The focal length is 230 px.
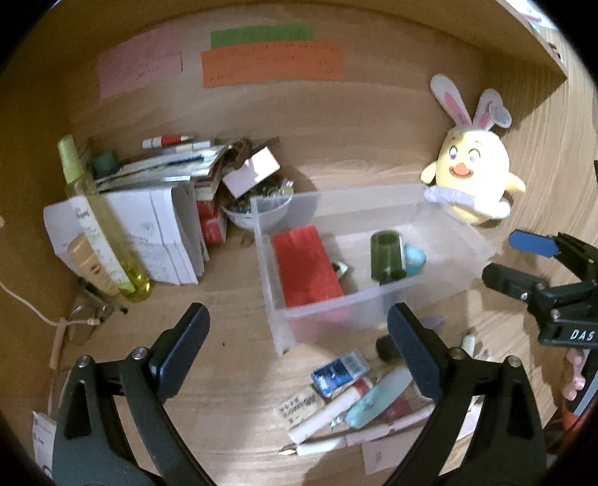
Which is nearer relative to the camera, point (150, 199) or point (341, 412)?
point (341, 412)

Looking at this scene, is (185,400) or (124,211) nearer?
(185,400)

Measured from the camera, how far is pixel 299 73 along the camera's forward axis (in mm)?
270

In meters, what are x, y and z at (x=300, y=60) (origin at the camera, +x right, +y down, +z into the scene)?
(0.002, -0.261, 0.255)

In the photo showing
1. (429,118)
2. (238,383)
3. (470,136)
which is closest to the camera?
(238,383)

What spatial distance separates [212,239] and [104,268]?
0.15 metres

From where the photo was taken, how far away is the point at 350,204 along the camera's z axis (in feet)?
0.98

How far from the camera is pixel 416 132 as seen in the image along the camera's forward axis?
14.03 inches

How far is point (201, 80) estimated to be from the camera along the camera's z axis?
247 mm

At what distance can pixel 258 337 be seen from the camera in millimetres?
217

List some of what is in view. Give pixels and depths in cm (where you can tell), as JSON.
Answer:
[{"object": "red packet", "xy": [307, 262], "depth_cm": 24.7}, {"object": "blue box", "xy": [338, 372], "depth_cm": 18.0}, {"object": "clear plastic bin", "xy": [374, 299]}]

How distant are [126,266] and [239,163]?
0.614ft

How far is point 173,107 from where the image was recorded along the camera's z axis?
26.0cm

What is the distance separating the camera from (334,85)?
0.29 meters

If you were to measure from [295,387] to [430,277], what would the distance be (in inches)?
6.08

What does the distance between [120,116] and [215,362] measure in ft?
1.23

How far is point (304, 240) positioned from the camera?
0.881ft

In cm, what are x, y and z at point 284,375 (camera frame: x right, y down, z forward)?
(-1.3, 12.3, 18.5)
